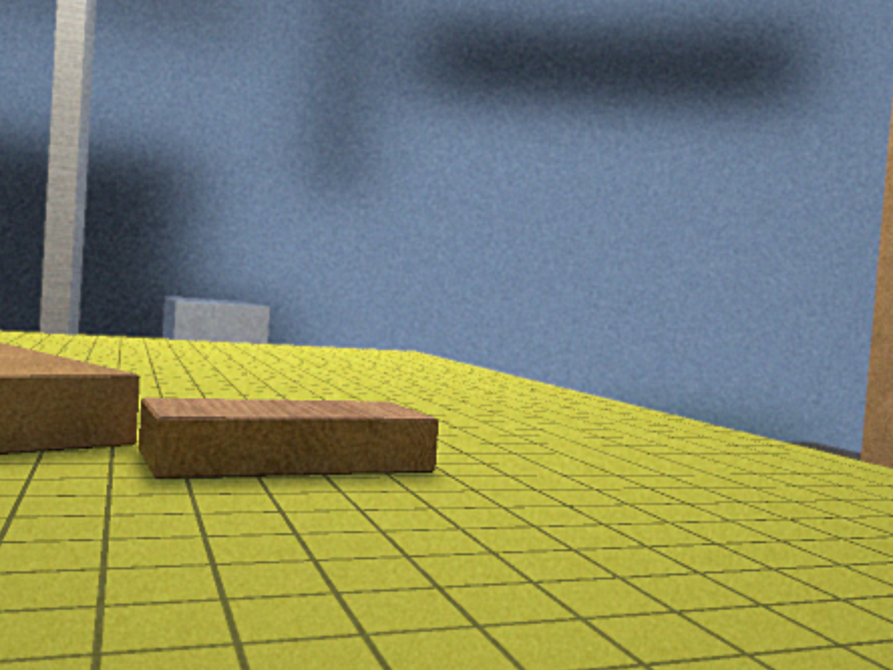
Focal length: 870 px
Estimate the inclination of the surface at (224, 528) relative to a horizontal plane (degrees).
0
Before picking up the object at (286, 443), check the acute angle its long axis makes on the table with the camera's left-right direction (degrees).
25
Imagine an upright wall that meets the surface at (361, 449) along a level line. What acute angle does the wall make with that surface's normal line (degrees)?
90
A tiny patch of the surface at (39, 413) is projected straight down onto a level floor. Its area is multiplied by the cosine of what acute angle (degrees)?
90
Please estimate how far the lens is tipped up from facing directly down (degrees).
88
